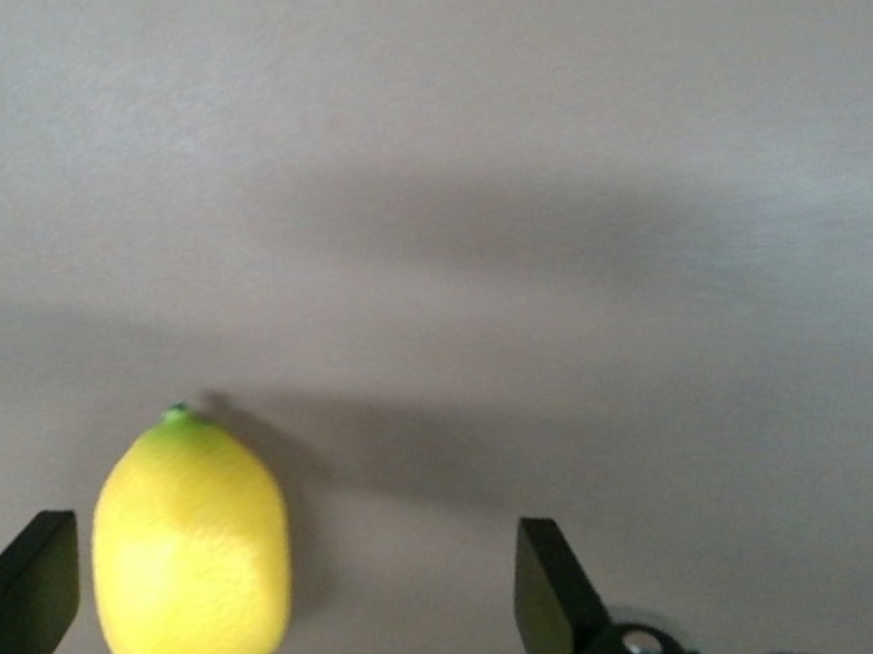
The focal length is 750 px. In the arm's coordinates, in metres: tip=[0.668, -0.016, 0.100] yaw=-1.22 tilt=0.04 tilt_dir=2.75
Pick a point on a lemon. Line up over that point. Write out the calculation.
Lemon: pixel (190, 559)
Where the gripper would land: (324, 414)
Error right in the image ≈ -0.036 m
Error up in the image ≈ -0.026 m
Image right, in the arm's axes = (cos(yaw), sin(yaw)) = (cos(-1.22), sin(-1.22)) = (0.344, -0.939)
Image up, in the arm's axes = (-sin(yaw), cos(yaw)) = (0.939, 0.344)
Move = error right · image right + error up · image up = -0.036 · (0.344, -0.939) + (-0.026) · (0.939, 0.344) = (-0.037, 0.025) m
New position = tip + move = (0.668, -0.016) + (-0.037, 0.025) = (0.631, 0.009) m
Distance to move = √((-0.037)² + 0.025²) = 0.045 m
Lined up to begin with (within 0.02 m)? 0.045 ≥ 0.02, so no
